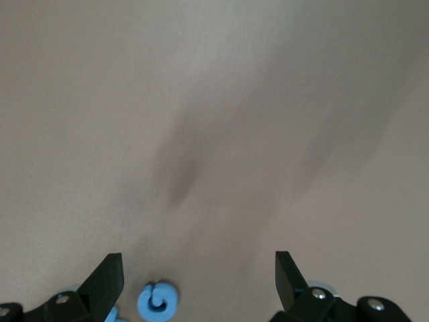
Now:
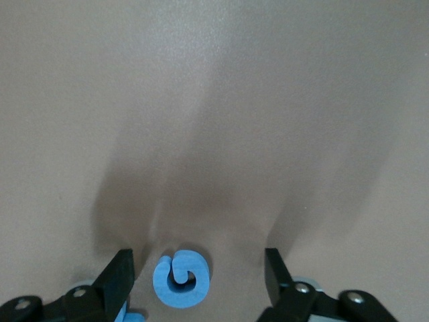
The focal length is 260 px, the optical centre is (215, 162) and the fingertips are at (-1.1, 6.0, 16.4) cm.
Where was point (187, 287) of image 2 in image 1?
[160, 309]
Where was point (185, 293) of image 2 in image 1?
[158, 313]
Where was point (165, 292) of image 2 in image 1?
[144, 310]
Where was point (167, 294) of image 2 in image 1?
[145, 312]
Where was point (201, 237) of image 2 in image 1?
[176, 275]
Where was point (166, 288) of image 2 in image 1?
[146, 308]
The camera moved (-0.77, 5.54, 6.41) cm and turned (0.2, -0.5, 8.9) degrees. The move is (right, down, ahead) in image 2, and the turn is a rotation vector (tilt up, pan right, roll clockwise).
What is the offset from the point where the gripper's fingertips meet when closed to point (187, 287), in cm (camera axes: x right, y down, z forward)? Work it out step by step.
In image 1: (160, 309)
Lens distortion: small
With the camera's turn undone = (160, 309) rotated by (-0.2, 0.5, -8.9) degrees = (186, 317)
Disparity in y = 317 - 287 = 30 px
Pixels from centre = 317 - 162 = 155 px
Depth = (focal length * move down - pixels from centre * move ahead) / disparity = (260 * 5.54 - 155 * 6.41) / 30 = (1440.4 - 993.55) / 30 = 446.85 / 30 = 14.9 cm
Right of the camera = (x - centre x) * depth / focal length = (187 - 215) * 14.9 / 260 = -1.6 cm
Down from the camera = (y - centre y) * depth / focal length = (287 - 162) * 14.9 / 260 = 7.2 cm
Offset = (right, down, depth) - fingertips = (-1.6, 7.2, 14.9) - (-1.1, 6.0, 16.4) = (-0.5, 1.2, -1.5) cm
Between the fingers? maybe
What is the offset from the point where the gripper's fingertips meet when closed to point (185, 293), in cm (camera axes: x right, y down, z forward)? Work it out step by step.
In image 1: (158, 313)
Lens distortion: small
With the camera's turn undone = (158, 313) rotated by (-0.2, 0.5, -8.9) degrees = (184, 321)
Disparity in y = 321 - 293 = 28 px
Pixels from centre = 321 - 162 = 159 px
Depth = (focal length * move down - pixels from centre * move ahead) / disparity = (260 * 5.54 - 159 * 6.41) / 28 = (1440.4 - 1019.19) / 28 = 421.21 / 28 = 15.0 cm
Right of the camera = (x - centre x) * depth / focal length = (185 - 215) * 15.0 / 260 = -1.7 cm
Down from the camera = (y - centre y) * depth / focal length = (293 - 162) * 15.0 / 260 = 7.6 cm
Offset = (right, down, depth) - fingertips = (-1.7, 7.6, 15.0) - (-1.1, 6.0, 16.4) = (-0.6, 1.6, -1.4) cm
Between the fingers? maybe
